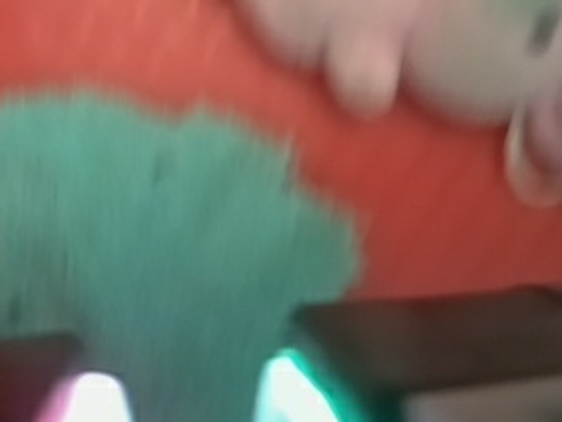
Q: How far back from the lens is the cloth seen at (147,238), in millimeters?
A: approximately 134 mm
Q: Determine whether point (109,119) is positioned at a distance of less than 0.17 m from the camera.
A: yes
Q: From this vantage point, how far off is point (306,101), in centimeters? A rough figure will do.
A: approximately 14 cm
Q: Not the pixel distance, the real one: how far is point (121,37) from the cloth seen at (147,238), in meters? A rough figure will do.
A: approximately 0.04 m
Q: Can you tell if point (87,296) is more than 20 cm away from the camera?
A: no
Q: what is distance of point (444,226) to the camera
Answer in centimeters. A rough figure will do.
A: approximately 15 cm
